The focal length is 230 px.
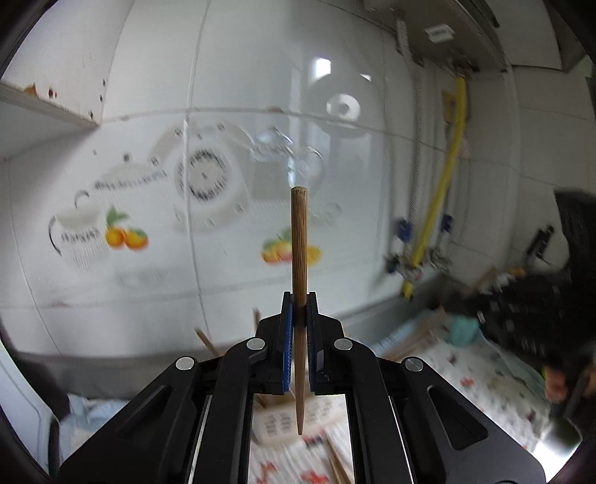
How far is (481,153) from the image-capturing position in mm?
446

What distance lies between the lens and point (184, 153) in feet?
0.805

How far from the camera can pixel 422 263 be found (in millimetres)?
525

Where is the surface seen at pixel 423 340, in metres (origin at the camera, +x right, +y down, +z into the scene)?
(0.318, 0.260, 0.495)

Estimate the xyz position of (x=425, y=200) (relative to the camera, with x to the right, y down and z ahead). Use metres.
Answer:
(0.290, -0.093, 0.474)

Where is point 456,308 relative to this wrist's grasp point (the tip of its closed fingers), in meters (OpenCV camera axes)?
(0.130, 0.022, 0.023)

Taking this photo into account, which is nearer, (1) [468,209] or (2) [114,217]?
(2) [114,217]

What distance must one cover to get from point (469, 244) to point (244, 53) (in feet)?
2.250

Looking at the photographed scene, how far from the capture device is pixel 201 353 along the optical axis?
1.097ft

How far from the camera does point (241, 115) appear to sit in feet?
0.860

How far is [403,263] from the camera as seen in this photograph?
440 mm

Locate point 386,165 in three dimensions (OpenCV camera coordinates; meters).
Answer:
(0.161, -0.142, 0.394)

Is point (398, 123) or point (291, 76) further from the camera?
point (398, 123)

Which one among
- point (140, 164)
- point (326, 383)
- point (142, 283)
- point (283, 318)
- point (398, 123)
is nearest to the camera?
point (326, 383)

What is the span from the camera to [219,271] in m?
0.313

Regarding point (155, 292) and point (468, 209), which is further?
point (468, 209)

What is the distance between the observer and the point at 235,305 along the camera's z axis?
0.340 metres

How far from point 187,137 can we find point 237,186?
0.095 m

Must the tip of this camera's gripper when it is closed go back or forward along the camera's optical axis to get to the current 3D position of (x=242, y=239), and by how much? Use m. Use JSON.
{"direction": "forward", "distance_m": 0.184}

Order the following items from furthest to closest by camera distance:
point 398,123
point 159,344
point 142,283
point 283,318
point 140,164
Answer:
point 398,123
point 159,344
point 142,283
point 140,164
point 283,318

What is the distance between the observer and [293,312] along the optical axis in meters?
0.114

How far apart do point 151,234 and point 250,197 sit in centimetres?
14.4

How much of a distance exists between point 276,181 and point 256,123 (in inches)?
3.40

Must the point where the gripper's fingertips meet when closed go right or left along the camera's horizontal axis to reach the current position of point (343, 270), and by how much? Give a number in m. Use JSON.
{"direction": "right", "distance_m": 0.078}

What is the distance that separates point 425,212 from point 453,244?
20.0 cm

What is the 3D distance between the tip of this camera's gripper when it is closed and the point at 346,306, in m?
0.351

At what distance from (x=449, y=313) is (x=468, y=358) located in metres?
0.446
